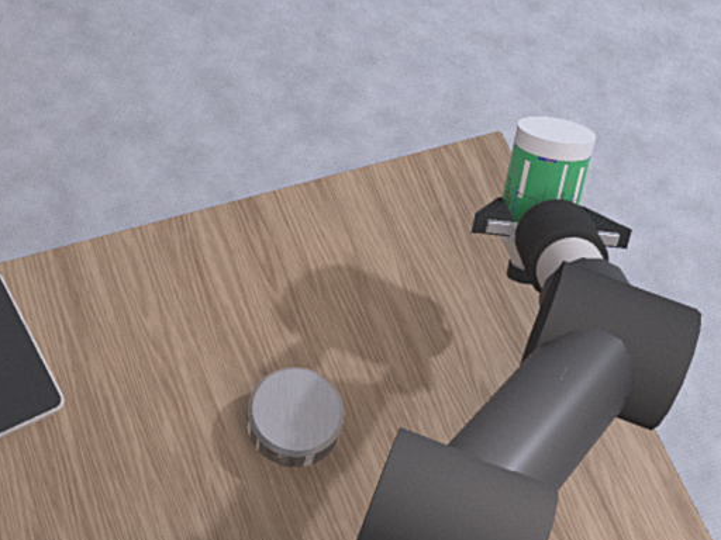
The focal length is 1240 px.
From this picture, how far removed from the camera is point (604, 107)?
2512mm

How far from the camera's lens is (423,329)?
3.838ft

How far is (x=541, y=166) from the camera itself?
104.2cm

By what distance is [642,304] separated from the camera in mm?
837

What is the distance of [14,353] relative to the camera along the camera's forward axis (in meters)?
1.097

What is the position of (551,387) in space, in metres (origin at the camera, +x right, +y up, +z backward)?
(0.118, -0.073, -0.773)

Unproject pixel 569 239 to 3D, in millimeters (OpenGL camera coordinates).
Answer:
(160, 23, -963)

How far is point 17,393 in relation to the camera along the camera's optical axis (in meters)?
1.079

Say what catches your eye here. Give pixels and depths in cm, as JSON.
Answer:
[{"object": "bottle", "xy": [544, 172], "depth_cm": 104.3}]

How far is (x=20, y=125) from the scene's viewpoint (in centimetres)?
232.6

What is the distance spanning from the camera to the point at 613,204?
2.400m
